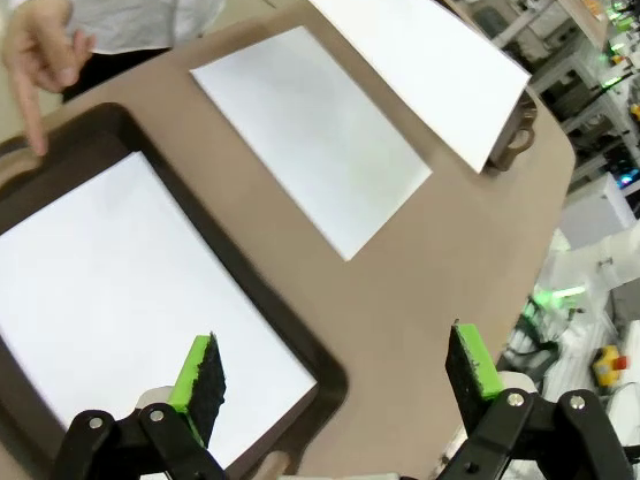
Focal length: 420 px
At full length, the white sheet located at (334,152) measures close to 29.4 centimeters.
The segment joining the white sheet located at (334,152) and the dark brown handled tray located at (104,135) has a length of 27.8 centimeters.
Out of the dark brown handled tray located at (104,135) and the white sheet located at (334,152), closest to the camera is the dark brown handled tray.
